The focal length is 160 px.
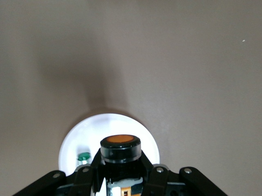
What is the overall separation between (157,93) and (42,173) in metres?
0.271

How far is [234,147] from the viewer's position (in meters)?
0.324

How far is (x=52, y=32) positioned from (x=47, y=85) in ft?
0.314

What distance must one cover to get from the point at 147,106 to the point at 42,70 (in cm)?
20.6

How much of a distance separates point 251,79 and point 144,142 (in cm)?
24.8

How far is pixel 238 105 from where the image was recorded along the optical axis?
1.042 feet

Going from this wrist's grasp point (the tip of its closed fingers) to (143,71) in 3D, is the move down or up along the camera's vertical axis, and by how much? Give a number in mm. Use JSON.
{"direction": "up", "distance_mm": 112}

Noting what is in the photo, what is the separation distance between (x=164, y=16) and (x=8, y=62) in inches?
11.75

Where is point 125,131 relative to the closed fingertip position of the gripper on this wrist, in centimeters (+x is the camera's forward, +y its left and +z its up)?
(14.0, 0.1, -0.4)

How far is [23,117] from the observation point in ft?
0.961

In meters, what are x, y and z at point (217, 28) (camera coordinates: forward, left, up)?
(0.303, -0.164, 0.136)

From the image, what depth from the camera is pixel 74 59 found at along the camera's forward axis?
0.956 feet

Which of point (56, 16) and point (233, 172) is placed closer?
point (56, 16)

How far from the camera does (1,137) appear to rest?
293mm

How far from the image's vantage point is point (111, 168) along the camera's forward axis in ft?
0.398

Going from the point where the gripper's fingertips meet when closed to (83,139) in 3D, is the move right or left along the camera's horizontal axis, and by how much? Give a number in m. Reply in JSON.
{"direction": "left", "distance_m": 0.079}

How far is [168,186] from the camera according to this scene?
103mm

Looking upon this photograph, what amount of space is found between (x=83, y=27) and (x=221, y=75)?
0.280 meters

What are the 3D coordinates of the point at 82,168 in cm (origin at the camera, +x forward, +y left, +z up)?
(11.8, 3.7, -5.2)

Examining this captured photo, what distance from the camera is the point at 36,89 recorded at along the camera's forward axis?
0.291m

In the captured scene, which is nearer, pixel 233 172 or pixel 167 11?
pixel 167 11

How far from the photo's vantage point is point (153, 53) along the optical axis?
0.300m

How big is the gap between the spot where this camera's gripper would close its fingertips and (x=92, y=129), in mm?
148

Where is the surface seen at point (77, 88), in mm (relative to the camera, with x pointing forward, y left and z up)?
(296, 102, 20)

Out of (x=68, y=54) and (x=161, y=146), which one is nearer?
(x=68, y=54)
